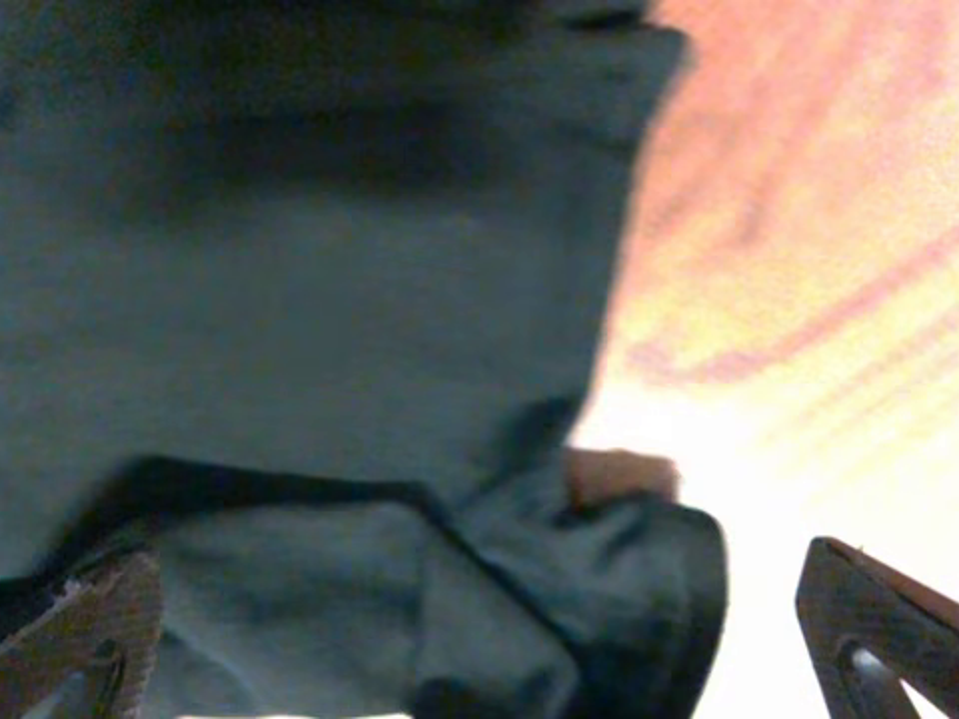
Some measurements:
The left-right offset of the black fabric near column 276, row 286 with respect to the end effector is 6.1 centimetres to the left.
Relative to where the jaws point in the wrist view, the black fabric near column 276, row 286 is 0.9 centimetres up.
The fingertips would draw level with the black fabric near column 276, row 286 after a forward move of 11.6 centimetres.
